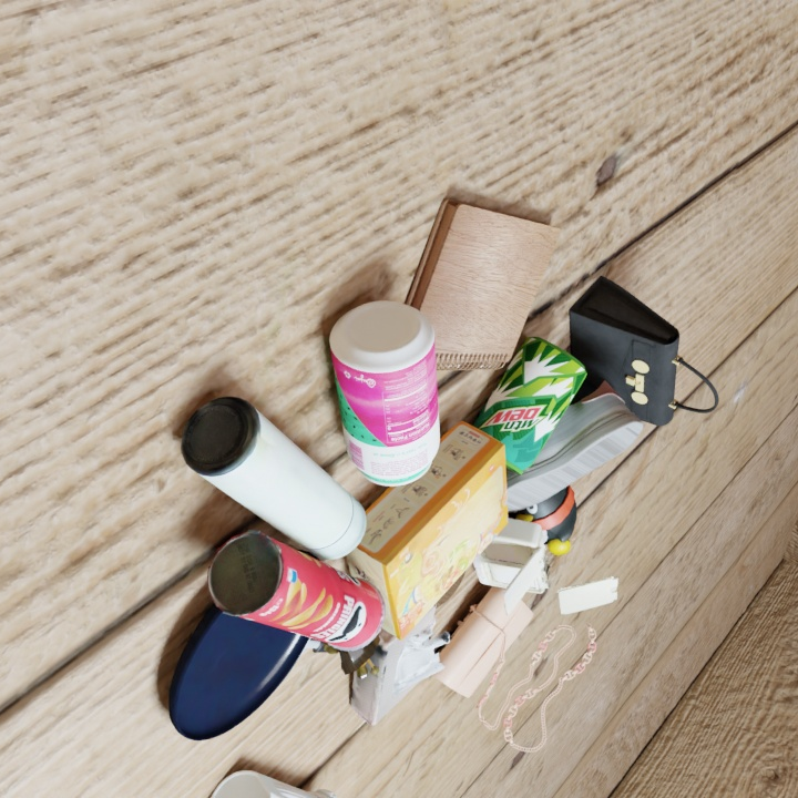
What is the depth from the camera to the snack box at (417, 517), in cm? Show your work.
Edges: (365, 580), (502, 444)
True size across the line of sight ≈ 21.0 cm
Apparent size = √((502 − 365)² + (580 − 444)²) = 193 px
Focal length ≈ 1020 px
Distance = focal length × true size / apparent size = 1020 × 21.0 / 193 = 111.0 cm
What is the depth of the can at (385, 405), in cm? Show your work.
Edges: (378, 301), (390, 487)
True size across the line of sight ≈ 16.7 cm
Apparent size = √((390 − 378)² + (487 − 301)²) = 186 px
Distance = focal length × true size / apparent size = 1020 × 16.7 / 186 = 91.6 cm
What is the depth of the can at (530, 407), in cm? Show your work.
Edges: (581, 362), (509, 475)
True size across the line of sight ≈ 15.4 cm
Apparent size = √((581 − 509)² + (475 − 362)²) = 134 px
Distance = focal length × true size / apparent size = 1020 × 15.4 / 134 = 117.2 cm
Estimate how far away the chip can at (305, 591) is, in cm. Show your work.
Edges: (211, 562), (383, 618)
True size across the line of sight ≈ 16.2 cm
Apparent size = √((383 − 211)² + (618 − 562)²) = 181 px
Distance = focal length × true size / apparent size = 1020 × 16.2 / 181 = 91.3 cm
